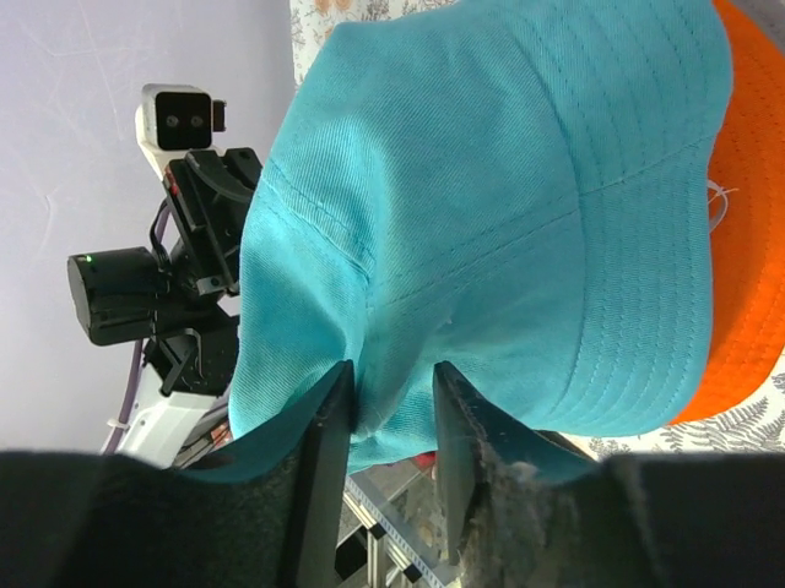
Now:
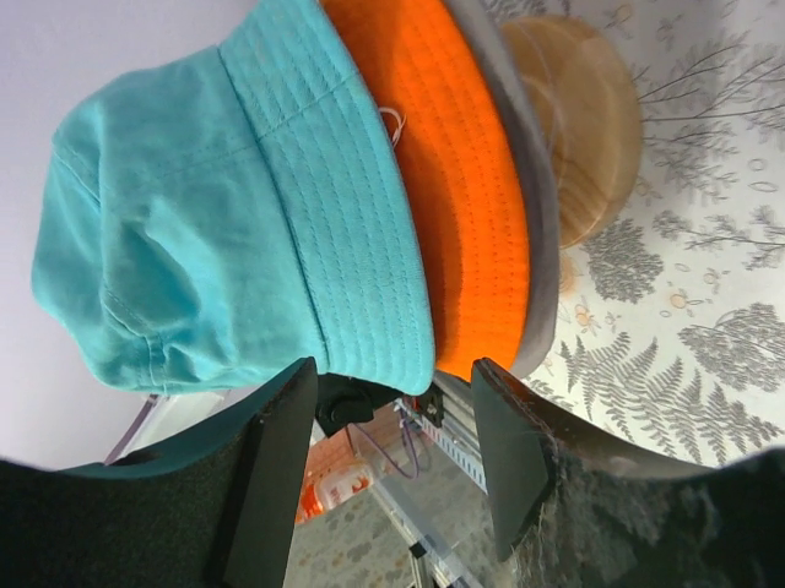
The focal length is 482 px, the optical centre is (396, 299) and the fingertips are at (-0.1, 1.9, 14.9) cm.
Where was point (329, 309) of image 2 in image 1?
[583, 383]
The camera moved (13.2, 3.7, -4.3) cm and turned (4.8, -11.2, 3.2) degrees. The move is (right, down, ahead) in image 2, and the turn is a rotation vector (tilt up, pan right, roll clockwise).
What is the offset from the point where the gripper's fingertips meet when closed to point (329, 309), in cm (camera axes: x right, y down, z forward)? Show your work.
Match in image 1: (583, 383)
Lens distortion: small
Without the rotation = (583, 383) rotated by (-4.8, 11.2, -3.2) degrees = (713, 422)
Disparity in x = 713 - 329 = 384 px
Pixels from centre = 713 - 396 = 317 px
Depth = (focal length * move right - pixels from centre * move ahead) / disparity = (482 * 13.2 - 317 * (-4.3)) / 384 = (6362.4 - (-1363.1)) / 384 = 7725.5 / 384 = 20.1 cm
Right of the camera = (x - centre x) * depth / focal length = (329 - 396) * 20.1 / 482 = -2.8 cm
Down from the camera = (y - centre y) * depth / focal length = (309 - 299) * 20.1 / 482 = 0.4 cm
From the fingertips = (right, down, depth) - fingertips = (-2.8, 0.4, 20.1) - (-0.1, 1.9, 14.9) = (-2.7, -1.5, 5.2) cm
Between the fingers? no
